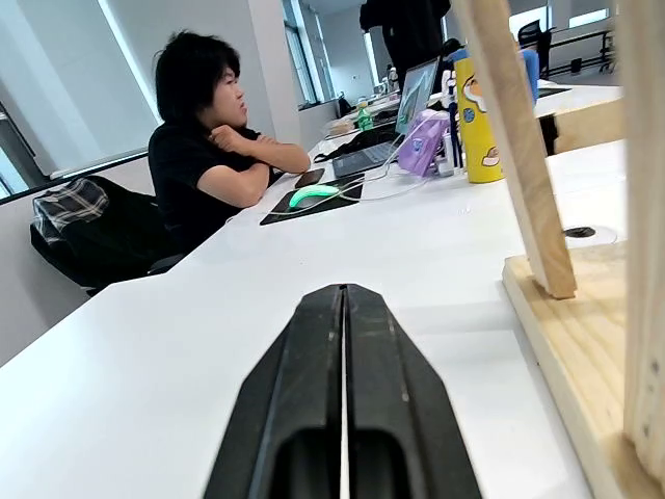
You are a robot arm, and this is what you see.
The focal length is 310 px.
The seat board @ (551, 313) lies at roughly 20.4 centimeters from the camera.
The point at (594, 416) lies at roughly 14.2 centimeters from the camera.
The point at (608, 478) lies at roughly 12.6 centimeters from the camera.
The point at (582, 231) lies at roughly 32.8 centimeters from the camera.
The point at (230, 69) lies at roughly 90.9 centimeters from the camera.
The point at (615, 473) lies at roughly 12.3 centimeters from the camera.
